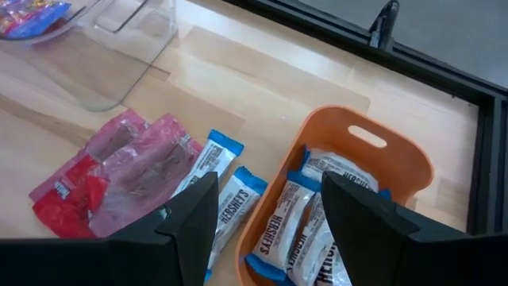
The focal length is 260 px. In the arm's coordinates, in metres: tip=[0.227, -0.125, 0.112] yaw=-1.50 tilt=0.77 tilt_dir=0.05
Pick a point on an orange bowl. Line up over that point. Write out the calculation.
Orange bowl: pixel (361, 151)
Where the gripper would land: (264, 213)
Gap right in the image ≈ 0.088 m
Gap up in the image ≈ 0.057 m
Image right, in the arm's axes = (cos(yaw), sin(yaw)) = (cos(-1.50), sin(-1.50)) = (0.071, -0.997)
Image up, in the arm's axes = (-sin(yaw), cos(yaw)) = (0.997, 0.071)
Move = gap right × image right + gap up × image up = 0.088 × (0.071, -0.997) + 0.057 × (0.997, 0.071) = (0.063, -0.084) m
Target = tip + move = (0.227, -0.125) + (0.063, -0.084) = (0.290, -0.209) m
Distance to move = √(0.063² + (-0.084)²) = 0.105 m
Lined up already (within 0.02 m)? 0.105 ≥ 0.02, so no
